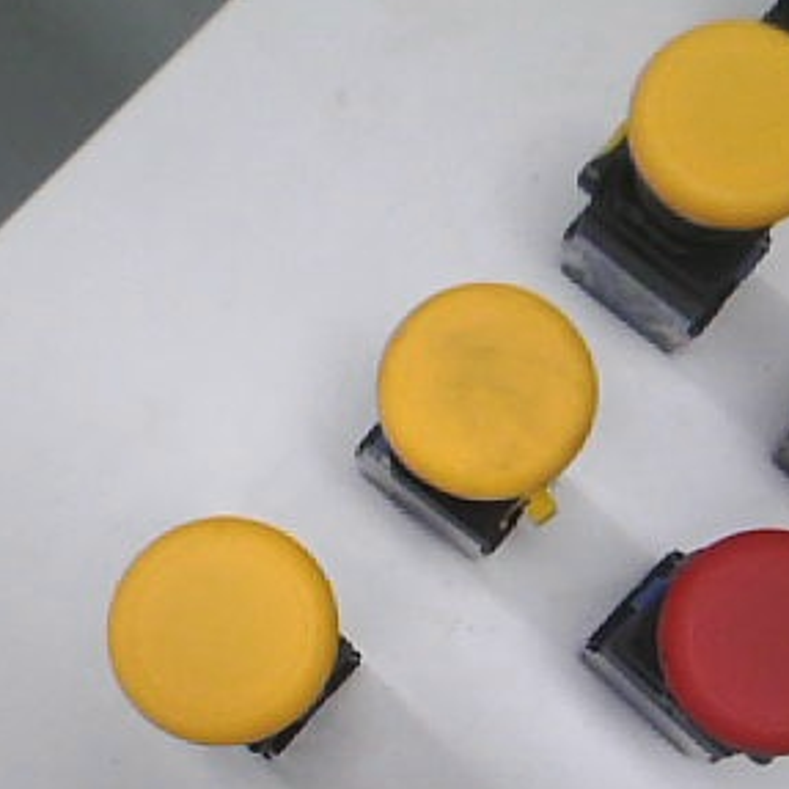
Reading the image from its right edge, does the yellow button near x=224, y=611 come later than the red cap near x=773, y=630?
=> yes
Hooking the red cap near x=773, y=630 and towing it leftward across the picture would take it which way, away from the centre or toward the centre?
=> toward the centre
